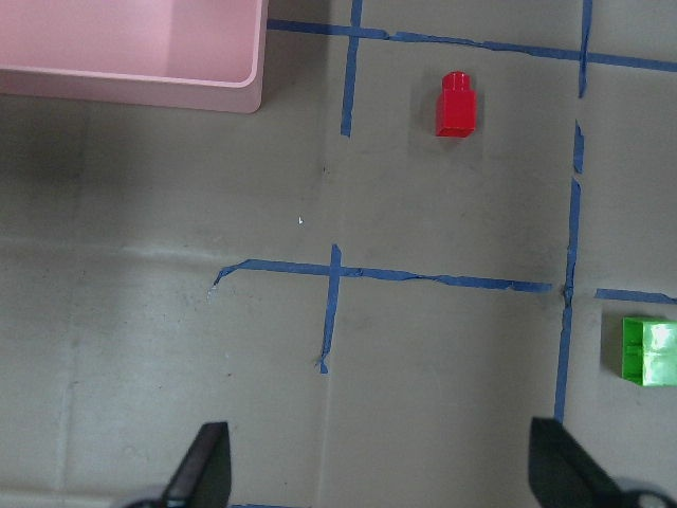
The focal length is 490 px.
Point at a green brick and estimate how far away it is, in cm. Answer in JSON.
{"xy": [650, 339], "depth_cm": 46.6}
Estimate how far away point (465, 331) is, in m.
0.49
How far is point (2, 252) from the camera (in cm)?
47.2
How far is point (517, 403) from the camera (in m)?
0.49
